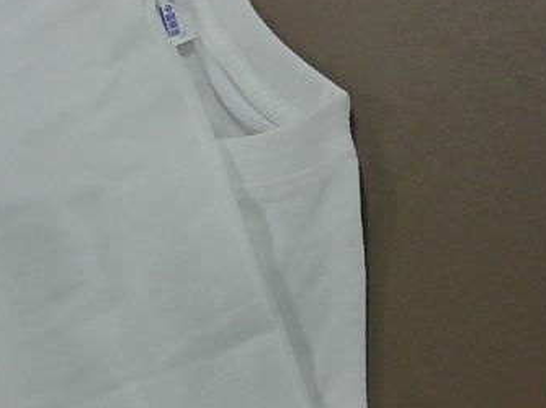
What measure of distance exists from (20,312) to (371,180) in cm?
15.6

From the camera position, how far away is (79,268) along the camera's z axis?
0.317m

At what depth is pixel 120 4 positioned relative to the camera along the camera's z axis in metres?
0.355

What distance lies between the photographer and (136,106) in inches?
13.02

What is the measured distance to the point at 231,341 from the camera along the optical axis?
281 mm

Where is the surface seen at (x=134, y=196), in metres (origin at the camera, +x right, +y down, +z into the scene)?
(-0.057, -0.003, 0.317)

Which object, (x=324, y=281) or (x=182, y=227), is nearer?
(x=324, y=281)

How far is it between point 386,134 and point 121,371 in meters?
0.135

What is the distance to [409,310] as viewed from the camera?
0.860 feet

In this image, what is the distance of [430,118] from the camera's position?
281mm

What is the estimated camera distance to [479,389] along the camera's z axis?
0.245 m

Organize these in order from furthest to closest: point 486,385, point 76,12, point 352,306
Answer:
point 76,12, point 352,306, point 486,385

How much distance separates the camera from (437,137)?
27.8 centimetres

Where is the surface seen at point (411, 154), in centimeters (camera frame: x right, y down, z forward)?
(5.2, -1.9, 27.9)

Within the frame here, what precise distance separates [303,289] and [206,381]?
0.048m

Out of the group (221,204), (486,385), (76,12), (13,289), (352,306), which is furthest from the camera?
(76,12)

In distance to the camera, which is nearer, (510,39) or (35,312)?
(510,39)

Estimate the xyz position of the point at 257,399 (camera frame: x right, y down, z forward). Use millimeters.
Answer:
(-5, 68, 270)

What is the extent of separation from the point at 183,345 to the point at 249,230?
49mm

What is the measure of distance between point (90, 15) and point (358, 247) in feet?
0.592

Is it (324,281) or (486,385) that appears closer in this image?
(486,385)

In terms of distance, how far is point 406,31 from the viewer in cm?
29.6

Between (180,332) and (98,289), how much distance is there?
4.3cm
